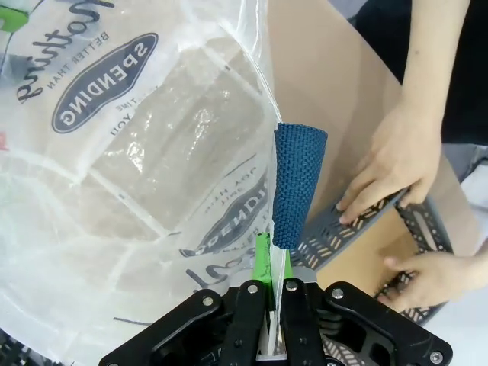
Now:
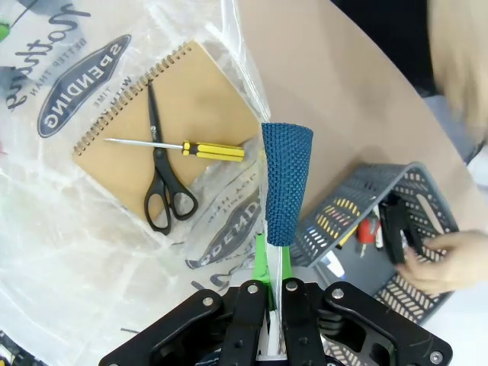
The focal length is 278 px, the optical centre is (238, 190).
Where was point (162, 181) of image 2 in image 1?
moved
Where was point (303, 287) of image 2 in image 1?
on the gripper
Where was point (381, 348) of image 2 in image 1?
on the gripper
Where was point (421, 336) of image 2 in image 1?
on the gripper
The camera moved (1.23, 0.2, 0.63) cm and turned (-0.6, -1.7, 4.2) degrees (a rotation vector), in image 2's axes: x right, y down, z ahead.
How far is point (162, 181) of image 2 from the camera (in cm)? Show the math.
In image 1: it moved, so can't triangulate
Depth by eye ≈ 21.8 cm
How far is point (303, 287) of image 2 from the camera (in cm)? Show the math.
In image 1: it moves with the camera, so can't triangulate
Depth by eye ≈ 10.2 cm
